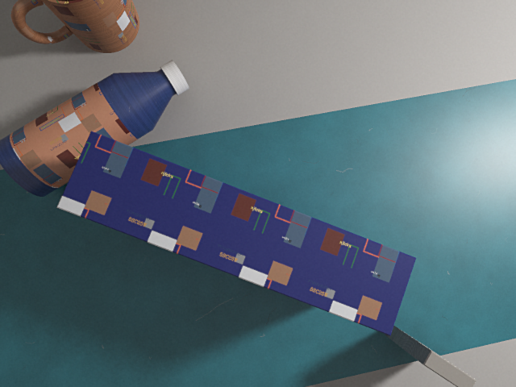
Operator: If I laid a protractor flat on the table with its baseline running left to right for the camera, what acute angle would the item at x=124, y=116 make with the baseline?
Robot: 33 degrees.
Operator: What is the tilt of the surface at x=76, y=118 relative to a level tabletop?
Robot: 0 degrees.
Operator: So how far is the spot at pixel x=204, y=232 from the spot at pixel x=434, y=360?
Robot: 8 inches.
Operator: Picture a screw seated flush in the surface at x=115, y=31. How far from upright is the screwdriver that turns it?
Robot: 88 degrees.
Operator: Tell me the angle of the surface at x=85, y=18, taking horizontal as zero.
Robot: 89 degrees.
